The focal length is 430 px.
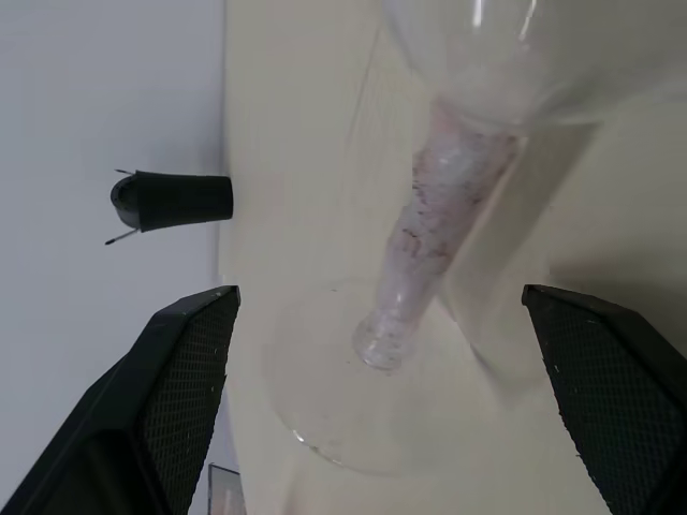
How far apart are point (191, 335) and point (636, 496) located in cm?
7.5

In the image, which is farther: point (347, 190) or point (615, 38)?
point (347, 190)

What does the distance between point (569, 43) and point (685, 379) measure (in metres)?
0.082

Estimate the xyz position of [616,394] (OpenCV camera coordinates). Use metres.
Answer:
(0.046, 0.022, 0.068)

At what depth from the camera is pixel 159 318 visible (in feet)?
0.245

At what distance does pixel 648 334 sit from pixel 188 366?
0.076 metres

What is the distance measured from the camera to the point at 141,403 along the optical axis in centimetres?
5.7

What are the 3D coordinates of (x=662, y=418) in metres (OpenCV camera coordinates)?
(0.046, 0.023, 0.059)

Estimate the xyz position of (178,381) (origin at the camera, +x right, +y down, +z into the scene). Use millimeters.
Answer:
(-25, 20, 66)

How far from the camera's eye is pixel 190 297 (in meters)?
0.088

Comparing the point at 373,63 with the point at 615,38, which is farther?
the point at 373,63

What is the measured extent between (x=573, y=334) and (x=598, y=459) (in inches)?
0.86

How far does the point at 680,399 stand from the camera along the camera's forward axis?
2.27 inches

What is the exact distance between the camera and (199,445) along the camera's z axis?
0.240 ft

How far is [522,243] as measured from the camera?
105 mm

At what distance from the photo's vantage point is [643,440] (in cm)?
6.3

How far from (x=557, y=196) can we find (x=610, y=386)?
0.046m

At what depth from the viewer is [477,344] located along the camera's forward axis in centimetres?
12.2

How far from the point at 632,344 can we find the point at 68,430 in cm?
8.4

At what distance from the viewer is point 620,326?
7.1 centimetres
